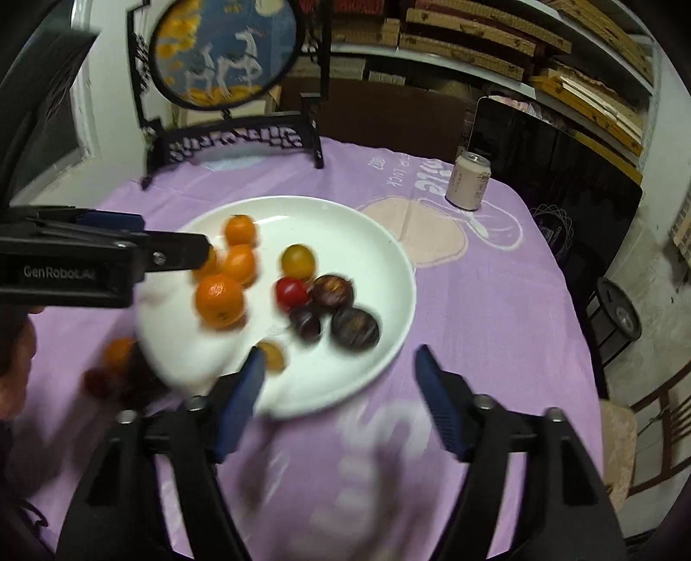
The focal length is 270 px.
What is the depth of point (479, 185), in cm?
36.9
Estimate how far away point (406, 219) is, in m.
0.358
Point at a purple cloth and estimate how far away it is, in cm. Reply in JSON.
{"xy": [356, 480], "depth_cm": 14.4}
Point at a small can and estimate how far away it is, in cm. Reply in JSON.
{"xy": [471, 174], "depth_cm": 35.9}
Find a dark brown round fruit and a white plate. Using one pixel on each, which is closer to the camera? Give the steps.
Dark brown round fruit: pixel (332, 293), depth ≈ 22.4 cm
White plate: pixel (188, 355), depth ≈ 18.9 cm
Depths: 18.9 < 22.4
Answer: white plate
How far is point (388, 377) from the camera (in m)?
0.201
